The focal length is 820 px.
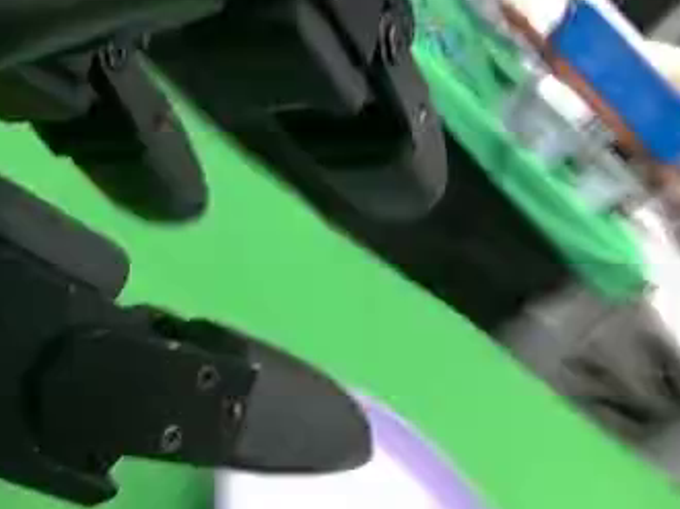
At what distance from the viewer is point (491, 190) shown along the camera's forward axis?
0.97 meters

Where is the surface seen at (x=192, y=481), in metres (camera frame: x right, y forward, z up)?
(-0.058, 0.321, -0.089)

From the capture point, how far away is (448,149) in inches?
37.15

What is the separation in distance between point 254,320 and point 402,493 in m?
0.12

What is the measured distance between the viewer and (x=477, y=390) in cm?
59.5

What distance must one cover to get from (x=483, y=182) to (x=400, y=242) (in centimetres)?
12.1

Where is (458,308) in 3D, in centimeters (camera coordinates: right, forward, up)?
(14.7, 103.7, -6.6)

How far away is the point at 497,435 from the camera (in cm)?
56.8

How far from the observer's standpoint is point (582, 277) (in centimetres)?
101.8

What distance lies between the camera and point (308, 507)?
13.71 inches

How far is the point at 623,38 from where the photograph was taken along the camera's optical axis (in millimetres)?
989

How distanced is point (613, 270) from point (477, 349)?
424mm

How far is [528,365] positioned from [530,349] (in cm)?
2.7

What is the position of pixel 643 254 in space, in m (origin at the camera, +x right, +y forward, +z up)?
(0.376, 1.033, 0.001)

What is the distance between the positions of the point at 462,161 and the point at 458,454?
0.51 meters

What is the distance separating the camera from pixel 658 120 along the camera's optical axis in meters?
1.03

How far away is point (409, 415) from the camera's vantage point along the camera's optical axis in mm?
494

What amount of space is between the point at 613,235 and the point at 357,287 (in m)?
0.54

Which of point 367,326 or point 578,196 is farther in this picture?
point 578,196
